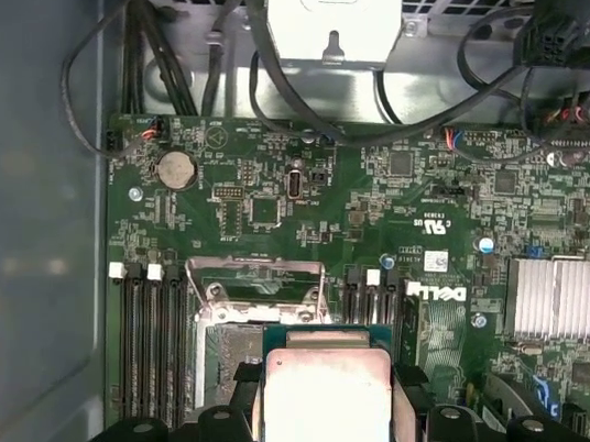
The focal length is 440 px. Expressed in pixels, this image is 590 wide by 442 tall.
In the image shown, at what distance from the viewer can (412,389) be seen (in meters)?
0.125

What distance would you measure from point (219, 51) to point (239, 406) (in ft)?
0.674

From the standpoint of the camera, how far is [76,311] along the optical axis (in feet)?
0.738

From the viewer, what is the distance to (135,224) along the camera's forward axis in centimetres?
24.8

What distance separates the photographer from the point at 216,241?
0.247 meters

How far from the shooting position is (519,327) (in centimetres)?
23.5

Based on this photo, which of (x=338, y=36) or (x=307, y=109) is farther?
(x=307, y=109)

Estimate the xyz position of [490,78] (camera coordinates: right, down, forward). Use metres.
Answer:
(0.115, -0.084, 0.250)

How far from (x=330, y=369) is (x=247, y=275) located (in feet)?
0.373

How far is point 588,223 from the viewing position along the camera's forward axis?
0.240 metres

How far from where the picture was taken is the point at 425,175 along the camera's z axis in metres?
0.241

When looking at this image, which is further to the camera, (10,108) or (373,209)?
(373,209)

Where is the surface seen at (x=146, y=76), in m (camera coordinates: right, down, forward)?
(-0.088, -0.086, 0.257)

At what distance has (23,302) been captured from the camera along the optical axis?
7.17 inches

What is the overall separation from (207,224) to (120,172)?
0.188ft

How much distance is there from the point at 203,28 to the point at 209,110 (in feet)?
0.163

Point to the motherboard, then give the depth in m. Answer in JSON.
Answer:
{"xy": [283, 197], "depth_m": 0.244}

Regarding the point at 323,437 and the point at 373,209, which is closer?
the point at 323,437
